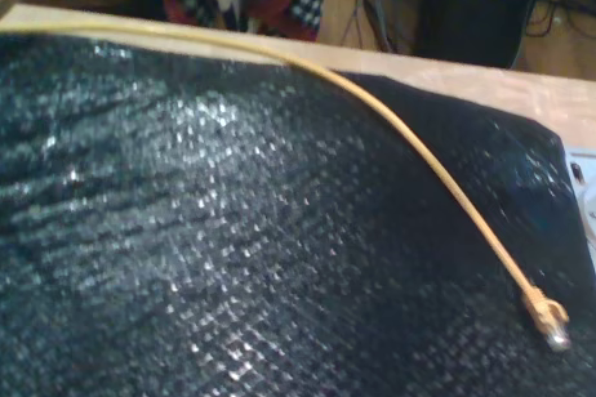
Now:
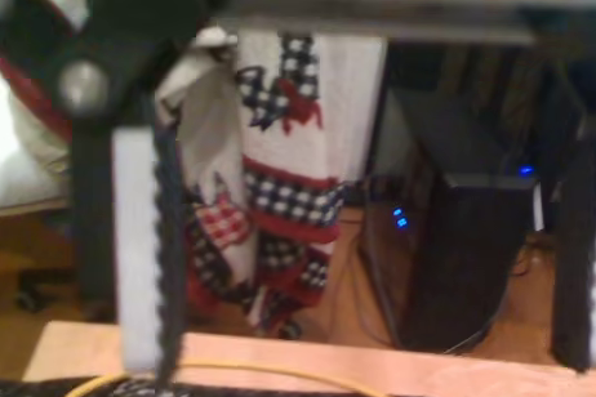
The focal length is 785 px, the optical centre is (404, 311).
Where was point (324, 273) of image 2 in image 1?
[317, 9]
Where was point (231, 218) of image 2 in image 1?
out of view
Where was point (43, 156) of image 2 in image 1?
out of view
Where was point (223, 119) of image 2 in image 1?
out of view
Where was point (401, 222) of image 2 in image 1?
out of view
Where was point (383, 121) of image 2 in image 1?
out of view
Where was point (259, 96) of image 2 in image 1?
out of view
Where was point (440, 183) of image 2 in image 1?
out of view
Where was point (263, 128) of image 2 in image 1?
out of view
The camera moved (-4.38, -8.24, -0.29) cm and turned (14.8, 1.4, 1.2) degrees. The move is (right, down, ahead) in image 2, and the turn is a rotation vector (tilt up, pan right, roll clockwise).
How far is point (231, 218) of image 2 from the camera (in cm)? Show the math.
In image 1: out of view, so can't triangulate
Estimated depth ≈ 121.2 cm
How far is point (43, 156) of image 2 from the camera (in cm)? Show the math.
In image 1: out of view, so can't triangulate
Estimated depth ≈ 128.0 cm
